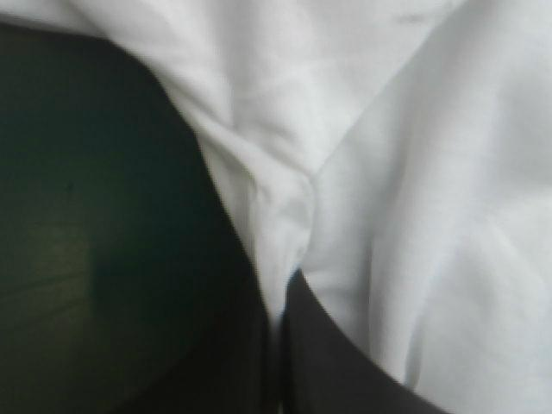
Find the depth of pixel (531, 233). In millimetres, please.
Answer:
It's roughly 124 millimetres from the lens.
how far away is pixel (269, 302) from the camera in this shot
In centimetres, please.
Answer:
9.9 centimetres or so.
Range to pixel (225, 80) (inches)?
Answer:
Somewhere near 4.3 inches.
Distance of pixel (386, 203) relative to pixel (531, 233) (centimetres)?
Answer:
Somewhere around 4.3 centimetres.
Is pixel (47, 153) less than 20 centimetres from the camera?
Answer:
Yes
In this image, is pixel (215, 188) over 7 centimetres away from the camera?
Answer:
Yes
